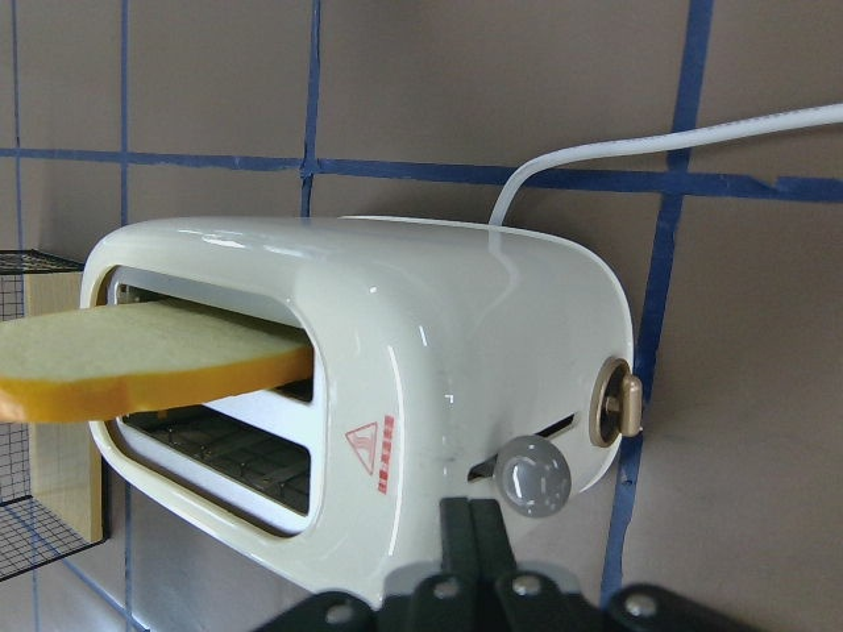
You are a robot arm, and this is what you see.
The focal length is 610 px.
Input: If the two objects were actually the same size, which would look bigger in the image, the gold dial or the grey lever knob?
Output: the grey lever knob
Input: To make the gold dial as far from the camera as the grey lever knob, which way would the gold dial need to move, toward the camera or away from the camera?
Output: toward the camera
